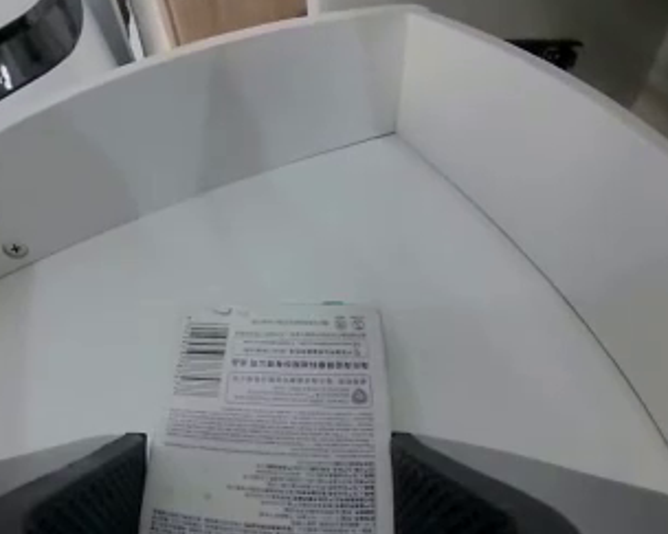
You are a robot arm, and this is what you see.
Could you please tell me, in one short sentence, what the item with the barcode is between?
It is between the two dark gripper fingers.

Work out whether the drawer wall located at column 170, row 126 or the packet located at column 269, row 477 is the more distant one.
Of the drawer wall located at column 170, row 126 and the packet located at column 269, row 477, the one with the larger depth is the drawer wall.

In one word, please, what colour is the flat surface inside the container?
White

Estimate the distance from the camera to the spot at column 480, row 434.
The range from the camera to the spot at column 480, row 434 is 0.116 m.

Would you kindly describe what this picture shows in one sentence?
A gripper's two dark fingers are on either side of a pale, flat packet covered in printed text and a barcode, inside a white container with raised walls.

